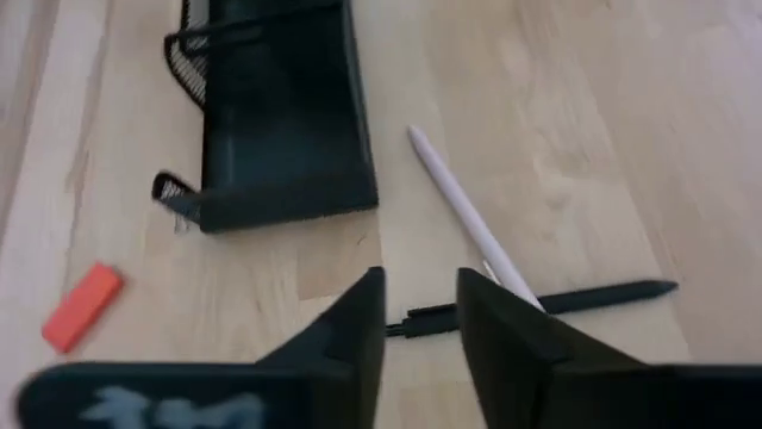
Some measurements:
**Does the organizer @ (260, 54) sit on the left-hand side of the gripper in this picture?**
yes

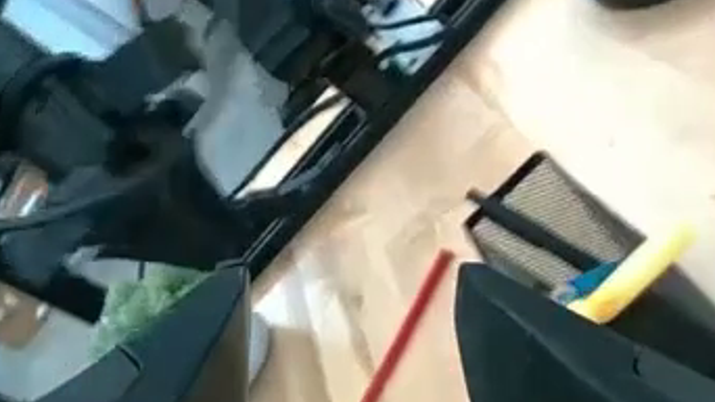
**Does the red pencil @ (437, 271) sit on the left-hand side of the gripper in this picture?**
no

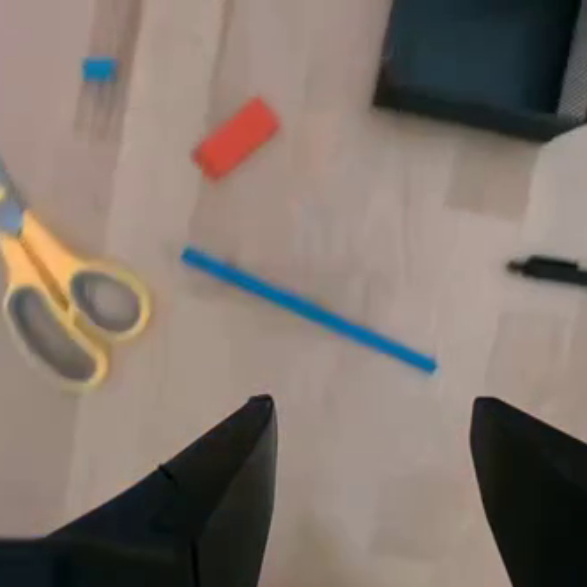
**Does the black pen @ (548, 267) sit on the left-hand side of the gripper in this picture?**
no

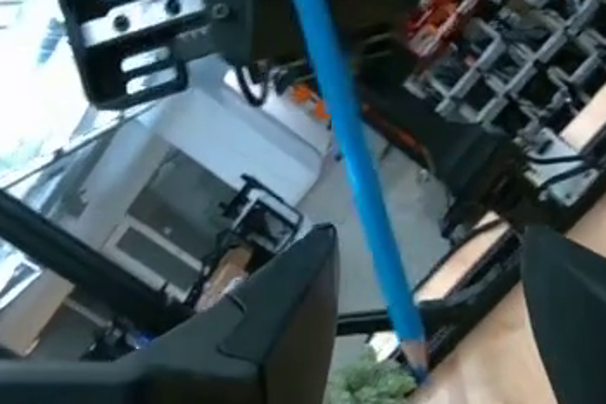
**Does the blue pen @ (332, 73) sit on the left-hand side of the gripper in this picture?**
yes

